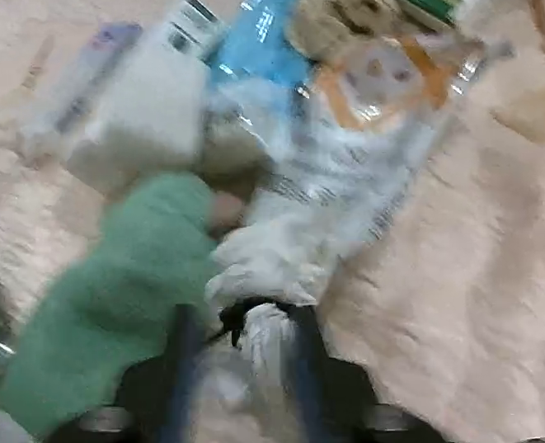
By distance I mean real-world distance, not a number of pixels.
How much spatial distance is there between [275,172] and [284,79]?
52mm

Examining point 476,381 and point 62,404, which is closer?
point 476,381

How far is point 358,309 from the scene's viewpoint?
179 mm

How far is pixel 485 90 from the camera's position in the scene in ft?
0.701

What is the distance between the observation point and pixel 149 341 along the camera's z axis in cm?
18.3

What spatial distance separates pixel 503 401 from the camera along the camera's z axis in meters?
0.137

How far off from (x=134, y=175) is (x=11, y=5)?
1.343 feet

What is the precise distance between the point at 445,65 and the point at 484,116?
4.1 centimetres

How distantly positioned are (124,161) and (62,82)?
0.516ft

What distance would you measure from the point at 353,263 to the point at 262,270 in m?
0.054

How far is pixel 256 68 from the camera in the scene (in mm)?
251

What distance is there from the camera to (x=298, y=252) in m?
0.156

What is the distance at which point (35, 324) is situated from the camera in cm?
18.7

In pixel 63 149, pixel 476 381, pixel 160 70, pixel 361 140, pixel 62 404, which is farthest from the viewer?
pixel 63 149

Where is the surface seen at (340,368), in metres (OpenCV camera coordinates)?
(0.013, 0.028, 0.095)

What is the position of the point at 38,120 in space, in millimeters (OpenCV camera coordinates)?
(-156, -66, 310)

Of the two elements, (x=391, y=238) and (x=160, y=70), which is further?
(x=160, y=70)

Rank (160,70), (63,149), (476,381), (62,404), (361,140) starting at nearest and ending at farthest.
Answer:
1. (476,381)
2. (62,404)
3. (361,140)
4. (160,70)
5. (63,149)

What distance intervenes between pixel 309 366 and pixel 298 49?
0.180 metres

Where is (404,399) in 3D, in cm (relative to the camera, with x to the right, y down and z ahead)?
(4.2, 5.7, 15.1)

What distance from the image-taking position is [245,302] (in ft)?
0.463

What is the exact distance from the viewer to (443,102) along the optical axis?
183 millimetres

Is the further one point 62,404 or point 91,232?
point 91,232
